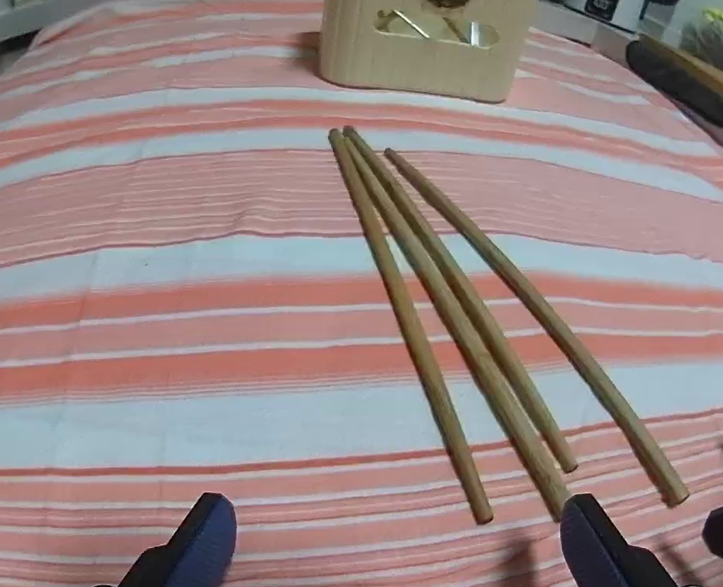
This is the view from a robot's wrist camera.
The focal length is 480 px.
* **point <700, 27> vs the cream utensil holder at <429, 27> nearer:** cream utensil holder at <429, 27>
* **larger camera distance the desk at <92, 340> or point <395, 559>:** desk at <92, 340>
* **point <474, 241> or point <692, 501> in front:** point <692, 501>
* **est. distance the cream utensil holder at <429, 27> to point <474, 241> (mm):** 211
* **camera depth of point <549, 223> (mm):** 245
